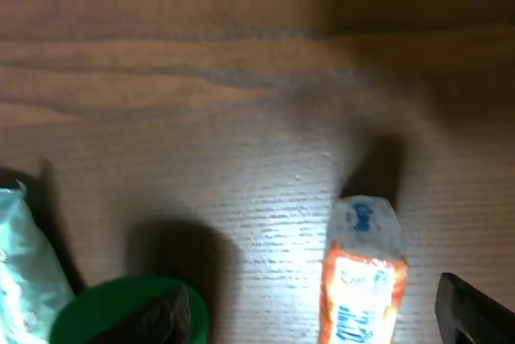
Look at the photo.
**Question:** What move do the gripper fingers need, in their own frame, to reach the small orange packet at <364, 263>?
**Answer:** 1.9 cm to the right, 0.5 cm up, 1.4 cm forward

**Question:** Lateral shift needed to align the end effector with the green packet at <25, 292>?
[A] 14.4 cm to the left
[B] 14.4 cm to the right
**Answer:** A

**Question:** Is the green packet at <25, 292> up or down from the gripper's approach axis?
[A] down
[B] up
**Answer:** A

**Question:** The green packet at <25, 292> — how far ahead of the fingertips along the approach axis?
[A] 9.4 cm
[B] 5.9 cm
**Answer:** B

